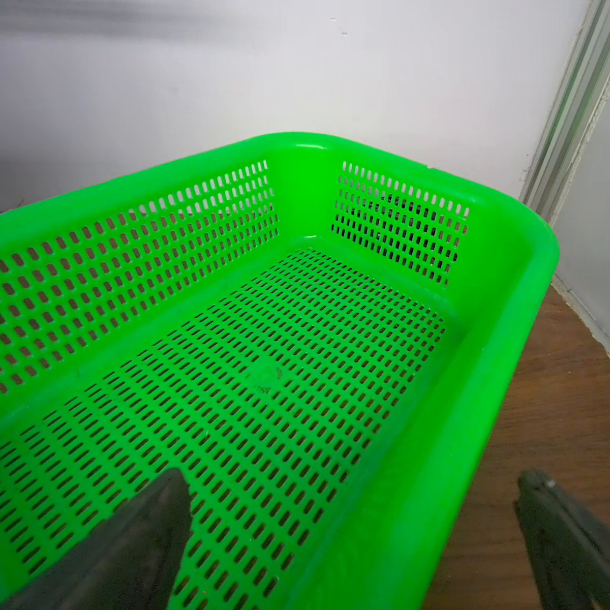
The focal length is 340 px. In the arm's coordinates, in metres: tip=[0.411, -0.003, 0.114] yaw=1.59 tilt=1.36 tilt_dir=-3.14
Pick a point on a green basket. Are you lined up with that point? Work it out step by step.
Green basket: pixel (521, 316)
Where the gripper would land, going straight down: (341, 596)
Offset right in the picture ≈ 0.085 m
Offset up in the picture ≈ 0.084 m
Picture right, in the arm's axes = (cos(yaw), sin(yaw)) = (cos(1.59), sin(1.59)) = (-0.019, 1.000)
Picture up, in the arm's axes = (-sin(yaw), cos(yaw)) = (-1.000, -0.019)
Move = offset right · picture right + offset up · picture up = 0.085 · (-0.019, 1.000) + 0.084 · (-1.000, -0.019) = (-0.086, 0.083) m
Target = tip + move = (0.411, -0.003) + (-0.086, 0.083) = (0.325, 0.080) m
Length of the move = √((-0.086)² + 0.083²) = 0.120 m
Lined up (within 0.02 m)? 0.120 ≥ 0.02, so no
